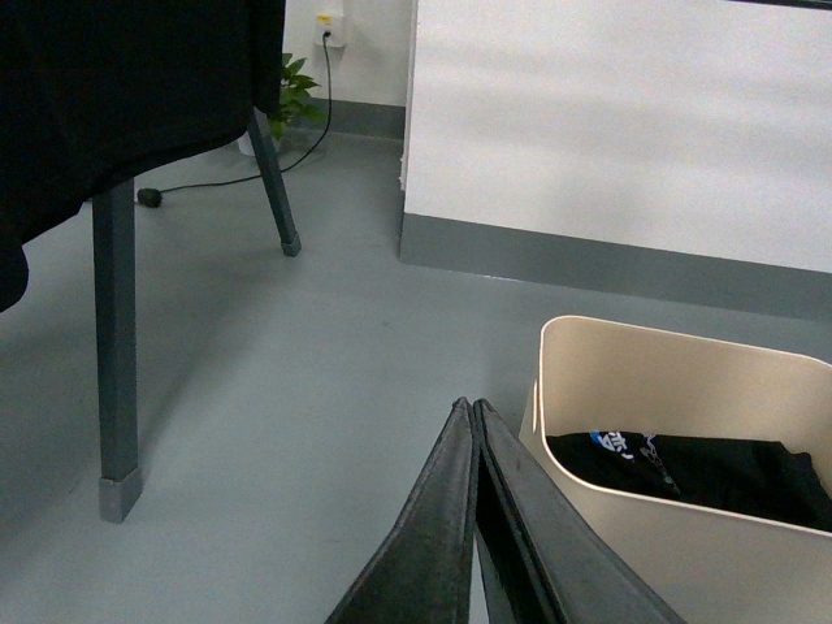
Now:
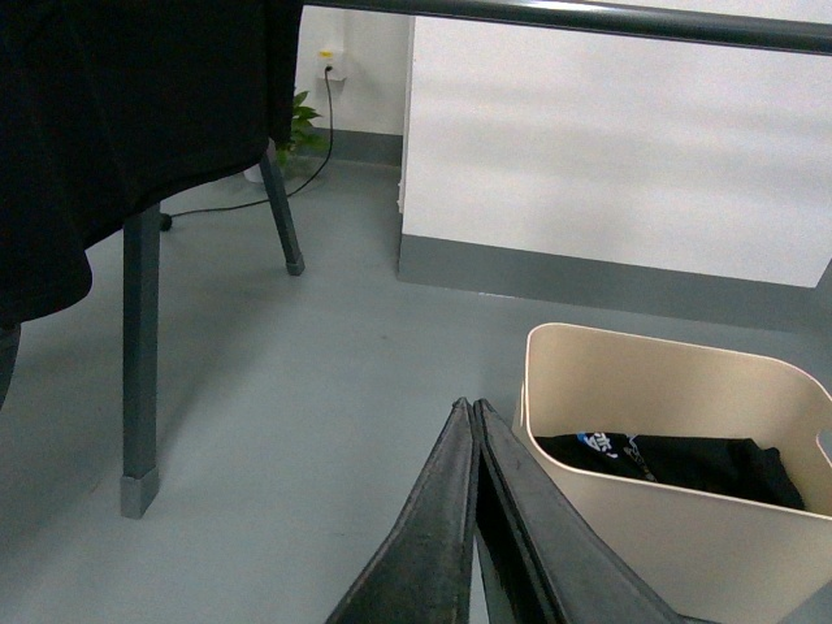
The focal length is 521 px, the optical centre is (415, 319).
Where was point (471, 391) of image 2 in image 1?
[476, 385]
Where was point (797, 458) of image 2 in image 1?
[830, 464]
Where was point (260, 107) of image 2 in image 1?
[243, 71]
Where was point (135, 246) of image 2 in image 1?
[106, 230]
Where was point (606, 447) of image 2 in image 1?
[621, 448]
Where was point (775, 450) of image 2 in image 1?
[807, 455]
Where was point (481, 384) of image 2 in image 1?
[487, 376]
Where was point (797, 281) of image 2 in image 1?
[826, 266]
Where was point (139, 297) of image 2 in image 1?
[113, 286]
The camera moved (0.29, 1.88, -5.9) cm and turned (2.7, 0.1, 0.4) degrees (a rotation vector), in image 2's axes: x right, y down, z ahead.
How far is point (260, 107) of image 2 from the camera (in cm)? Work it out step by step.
Same point in image 1: (243, 71)
Lens distortion: small
Without the rotation = (243, 71) rotated by (-2.7, -0.1, -0.4) degrees = (244, 102)
Parallax in x = 244 - 260 = -16 px
Pixels from centre = 244 - 415 = -171 px
Depth = (focal length * move right - pixels from centre * move ahead) / parallax = (521 * 0.29 - (-171) * (-5.9)) / (-16) = (151.09 - 1008.9) / (-16) = -857.81 / (-16) = 53.6 cm
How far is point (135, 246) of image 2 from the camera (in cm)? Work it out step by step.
Same point in image 1: (106, 230)
Lens distortion: small
Without the rotation = (106, 230) rotated by (-2.7, -0.1, -0.4) degrees = (106, 257)
Parallax in x = 106 - 135 = -29 px
Pixels from centre = 106 - 415 = -309 px
Depth = (focal length * move right - pixels from centre * move ahead) / parallax = (521 * 0.29 - (-309) * (-5.9)) / (-29) = (151.09 - 1823.1) / (-29) = -1672.01 / (-29) = 57.7 cm
